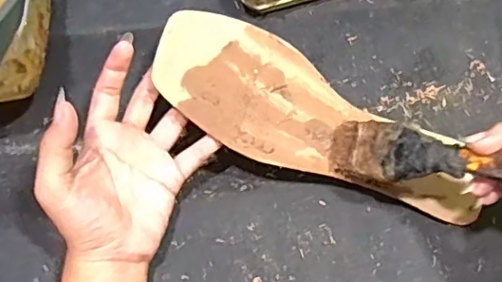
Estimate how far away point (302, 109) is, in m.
0.38
